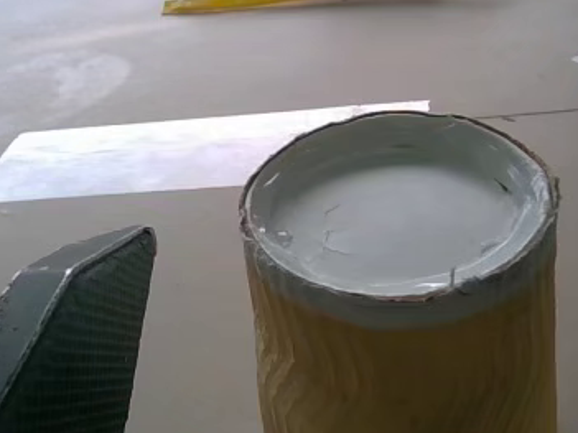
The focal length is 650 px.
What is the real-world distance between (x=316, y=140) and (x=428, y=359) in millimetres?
47

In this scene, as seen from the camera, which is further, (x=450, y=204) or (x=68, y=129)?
(x=68, y=129)

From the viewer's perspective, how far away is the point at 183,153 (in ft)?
1.02

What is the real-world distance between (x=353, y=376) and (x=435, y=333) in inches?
0.62

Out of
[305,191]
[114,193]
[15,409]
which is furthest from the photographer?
[114,193]

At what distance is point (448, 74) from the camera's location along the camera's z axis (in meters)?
0.34

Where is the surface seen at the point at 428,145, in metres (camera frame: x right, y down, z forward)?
(0.027, -0.014, 0.124)

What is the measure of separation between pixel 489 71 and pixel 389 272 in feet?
0.86

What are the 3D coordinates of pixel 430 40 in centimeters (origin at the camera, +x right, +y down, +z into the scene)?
(8.4, -10.4, 37.8)

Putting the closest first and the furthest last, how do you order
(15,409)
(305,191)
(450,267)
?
(15,409) < (450,267) < (305,191)

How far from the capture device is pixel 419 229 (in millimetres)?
107

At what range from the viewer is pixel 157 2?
0.50m

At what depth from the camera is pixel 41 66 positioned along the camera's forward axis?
42.8cm

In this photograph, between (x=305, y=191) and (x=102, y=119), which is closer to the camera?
(x=305, y=191)

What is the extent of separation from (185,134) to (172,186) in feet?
0.15

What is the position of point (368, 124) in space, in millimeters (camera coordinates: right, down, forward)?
(15, -18, 126)

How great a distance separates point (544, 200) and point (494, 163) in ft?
0.04

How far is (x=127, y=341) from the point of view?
8.9 cm

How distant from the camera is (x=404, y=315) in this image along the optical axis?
0.10 m

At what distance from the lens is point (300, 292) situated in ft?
0.34

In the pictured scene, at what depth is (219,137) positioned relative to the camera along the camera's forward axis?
31.8 cm

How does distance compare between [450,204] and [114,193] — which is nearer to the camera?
[450,204]

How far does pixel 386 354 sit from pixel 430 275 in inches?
0.56
